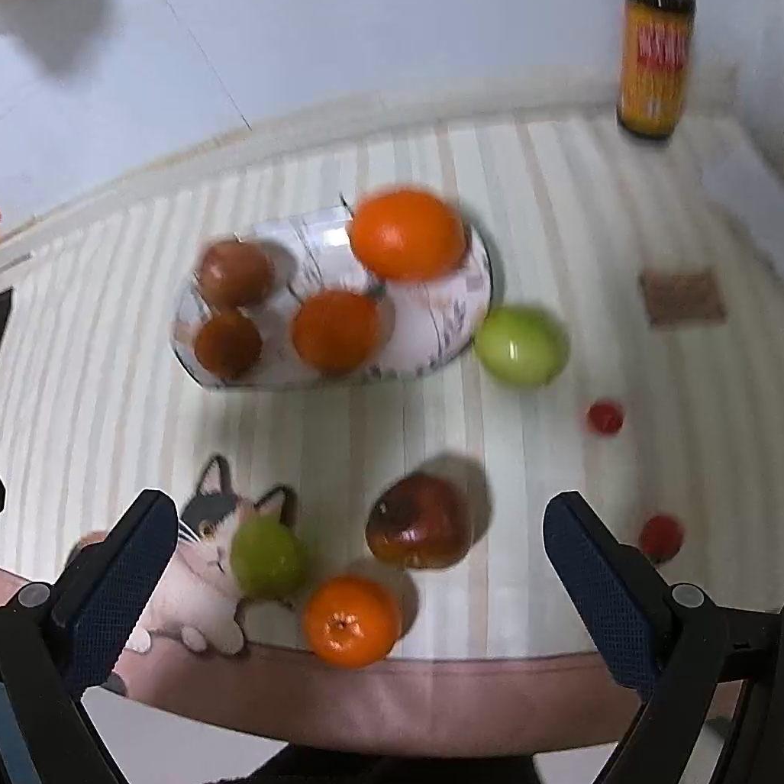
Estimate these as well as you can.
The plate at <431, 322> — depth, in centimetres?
35.4

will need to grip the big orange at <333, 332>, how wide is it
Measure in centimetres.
5.9

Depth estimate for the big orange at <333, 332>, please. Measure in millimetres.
325

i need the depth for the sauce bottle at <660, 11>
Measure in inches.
9.1

